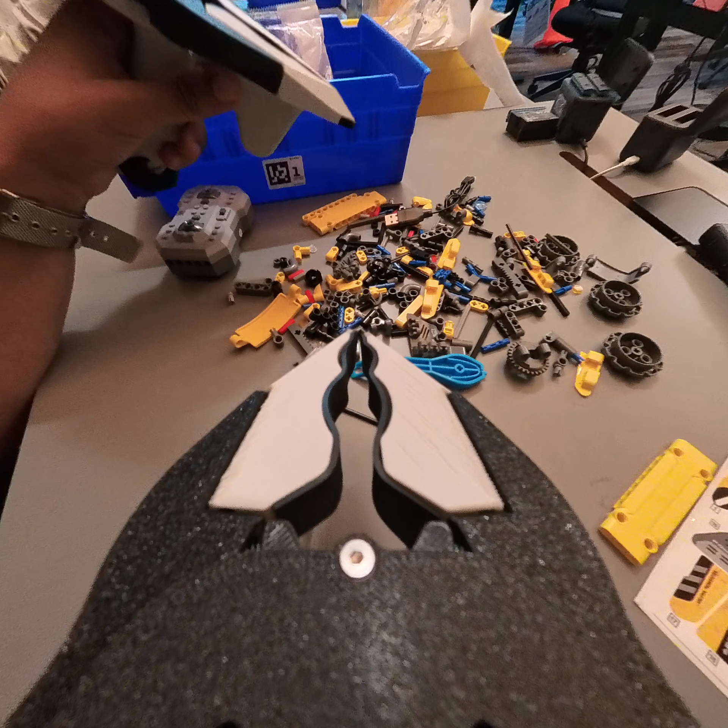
Query: Which is farther from the spot the photo was taken from, the grey hub block at 204,232 or the yellow panel at 658,500? Return JSON.
Result: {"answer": "grey hub block"}
Query: Depth reading at the sticker sheet at 689,590, in mm? Return JSON.
Result: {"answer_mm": 161}
Query: What depth would a depth sensor at the camera report for the point at 222,355, in mm? Return JSON.
Result: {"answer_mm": 235}
